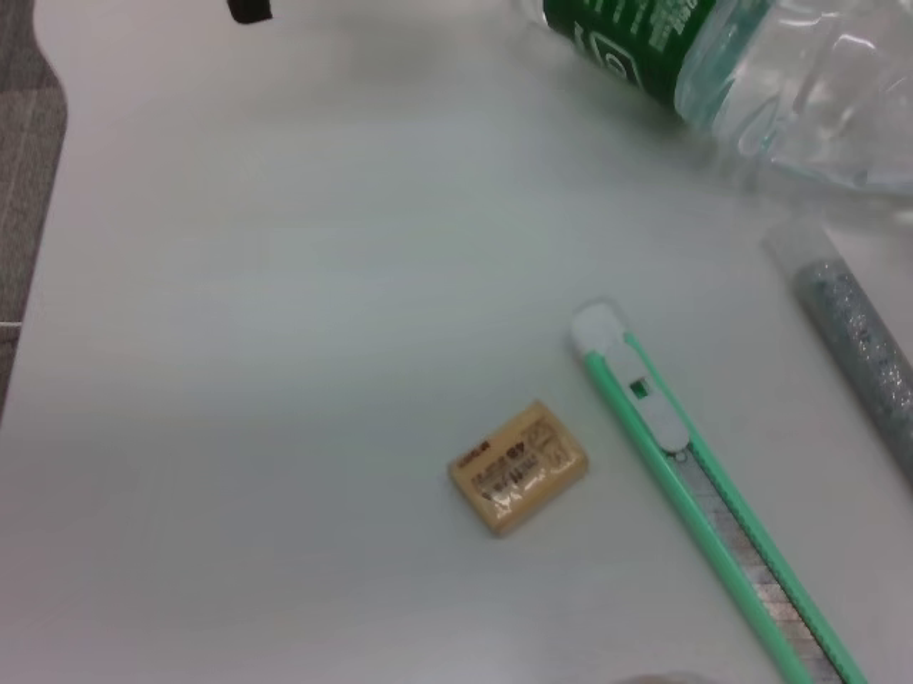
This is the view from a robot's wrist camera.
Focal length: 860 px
If I put my fingers on the right side of the bottle near column 801, row 84, from the camera's view, are they between the bottle near column 801, row 84 and the eraser?
=> No.
Would pulling the eraser toward the bottle near column 801, row 84 mean dragging it to the right in the image?
=> Yes.
